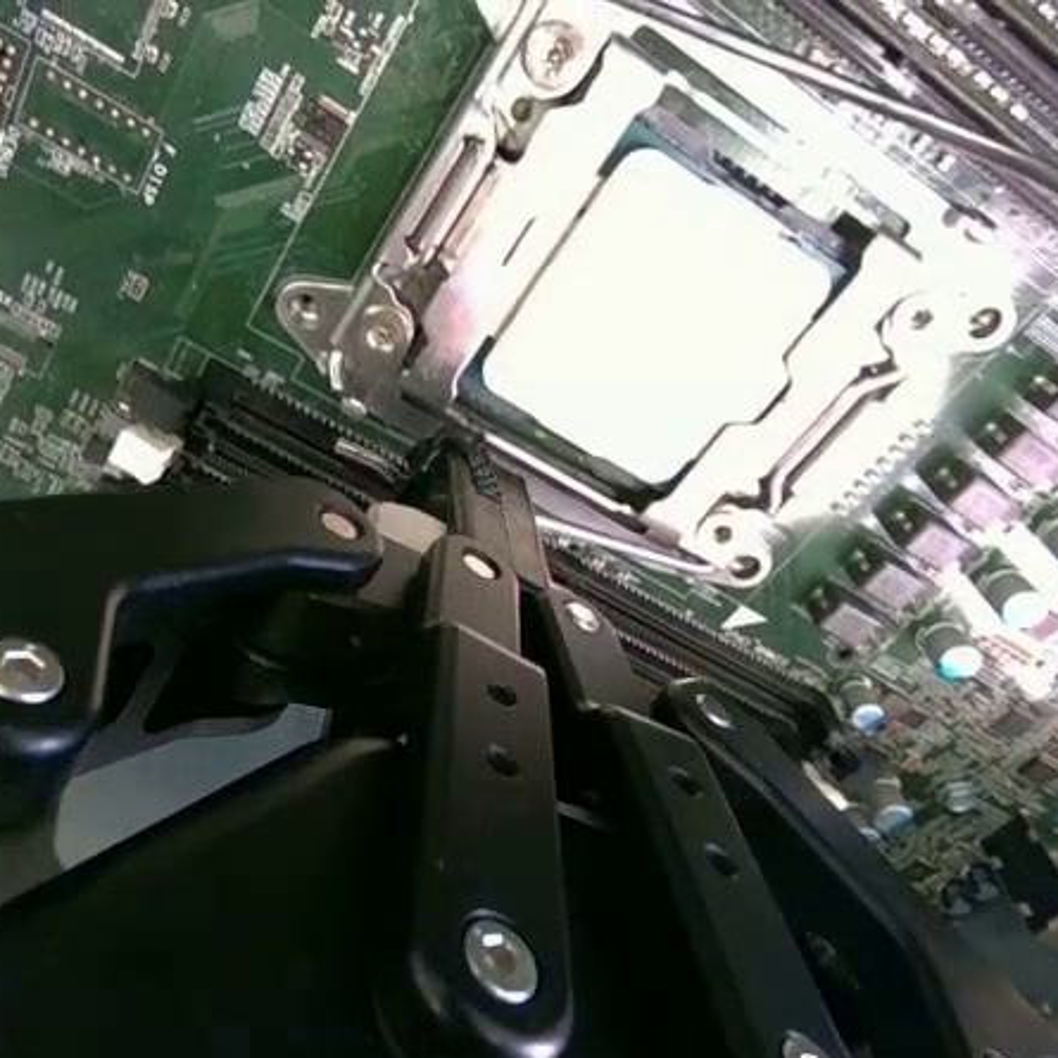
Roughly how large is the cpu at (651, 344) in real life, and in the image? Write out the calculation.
True span ≈ 4.4 cm
Opposite edges: (580, 449), (748, 203)
Apparent span = √((748 − 580)² + (449 − 203)²) = 298 px
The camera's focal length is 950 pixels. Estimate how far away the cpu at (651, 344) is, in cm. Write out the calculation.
Distance from the camera = focal length × true span ÷ apparent span = 950 × 4.4 ÷ 298 = 14.0 cm
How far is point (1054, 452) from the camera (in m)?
0.156
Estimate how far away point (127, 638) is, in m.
0.092
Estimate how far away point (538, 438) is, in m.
0.160
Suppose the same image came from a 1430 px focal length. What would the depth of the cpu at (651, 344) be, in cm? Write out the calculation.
Distance from the camera = focal length × true span ÷ apparent span = 1430 × 4.4 ÷ 298 = 21.1 cm
